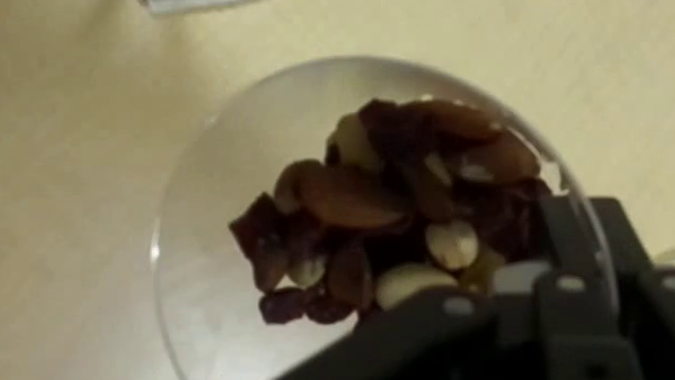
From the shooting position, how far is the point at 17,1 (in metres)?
0.321

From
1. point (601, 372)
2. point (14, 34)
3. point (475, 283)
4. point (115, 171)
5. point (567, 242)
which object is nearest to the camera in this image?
point (601, 372)

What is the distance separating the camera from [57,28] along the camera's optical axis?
329 millimetres

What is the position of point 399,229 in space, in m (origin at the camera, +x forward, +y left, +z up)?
(0.173, -0.013, -0.008)

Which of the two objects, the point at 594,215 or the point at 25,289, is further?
the point at 25,289

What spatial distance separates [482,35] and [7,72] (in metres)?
0.233

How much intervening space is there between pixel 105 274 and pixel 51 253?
0.075 ft

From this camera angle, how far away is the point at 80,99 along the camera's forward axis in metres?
0.337

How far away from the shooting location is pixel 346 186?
0.177 meters

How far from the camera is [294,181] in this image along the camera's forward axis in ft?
0.601

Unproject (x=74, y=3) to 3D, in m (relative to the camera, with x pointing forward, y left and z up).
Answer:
(0.331, 0.102, 0.073)

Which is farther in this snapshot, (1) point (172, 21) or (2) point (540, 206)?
(1) point (172, 21)

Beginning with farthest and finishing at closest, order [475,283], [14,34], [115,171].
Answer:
[115,171] > [14,34] > [475,283]

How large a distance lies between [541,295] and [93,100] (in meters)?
0.258

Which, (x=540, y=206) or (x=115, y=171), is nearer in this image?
(x=540, y=206)

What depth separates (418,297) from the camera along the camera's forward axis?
120 mm

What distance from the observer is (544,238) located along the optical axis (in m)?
0.145

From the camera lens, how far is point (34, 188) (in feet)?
1.094

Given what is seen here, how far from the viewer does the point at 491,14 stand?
43.2 cm

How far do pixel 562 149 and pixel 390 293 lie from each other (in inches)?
12.82

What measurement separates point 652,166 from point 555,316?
1.431 ft

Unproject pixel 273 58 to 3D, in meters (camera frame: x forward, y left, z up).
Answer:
(0.374, 0.028, 0.060)
